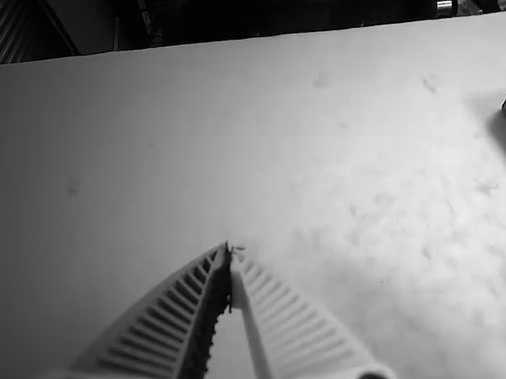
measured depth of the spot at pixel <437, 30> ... 398 mm
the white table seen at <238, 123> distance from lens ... 332 mm
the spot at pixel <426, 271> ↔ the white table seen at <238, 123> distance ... 186 mm
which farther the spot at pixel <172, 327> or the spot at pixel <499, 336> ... the spot at pixel <499, 336>
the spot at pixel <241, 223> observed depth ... 278 mm
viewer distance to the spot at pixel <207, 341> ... 98 mm
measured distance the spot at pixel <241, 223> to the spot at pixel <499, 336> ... 175 mm
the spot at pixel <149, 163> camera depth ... 309 mm
